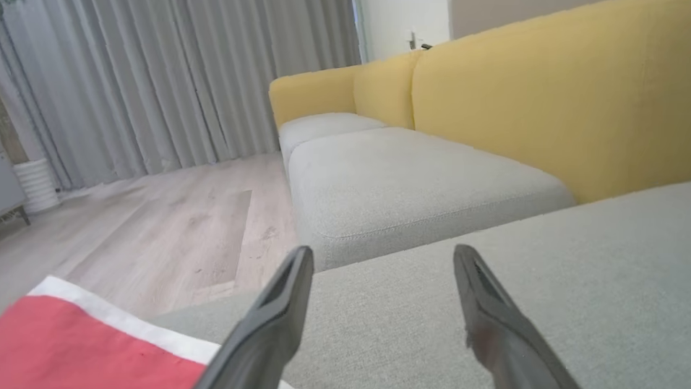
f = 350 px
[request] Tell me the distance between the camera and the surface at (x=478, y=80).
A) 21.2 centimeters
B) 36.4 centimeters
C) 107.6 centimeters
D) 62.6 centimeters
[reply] C
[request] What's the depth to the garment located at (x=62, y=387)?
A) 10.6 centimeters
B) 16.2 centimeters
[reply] B
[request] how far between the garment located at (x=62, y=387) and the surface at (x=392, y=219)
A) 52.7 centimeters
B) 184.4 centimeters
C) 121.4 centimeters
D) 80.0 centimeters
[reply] A
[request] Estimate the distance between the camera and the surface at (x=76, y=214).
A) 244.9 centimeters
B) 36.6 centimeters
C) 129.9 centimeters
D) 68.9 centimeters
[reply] A
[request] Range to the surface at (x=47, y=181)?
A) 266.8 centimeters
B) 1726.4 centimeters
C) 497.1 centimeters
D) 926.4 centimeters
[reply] A
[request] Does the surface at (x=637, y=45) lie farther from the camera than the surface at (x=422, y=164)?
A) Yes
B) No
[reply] B
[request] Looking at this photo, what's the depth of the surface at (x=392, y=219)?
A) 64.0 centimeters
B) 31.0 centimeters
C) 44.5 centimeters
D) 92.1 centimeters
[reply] A
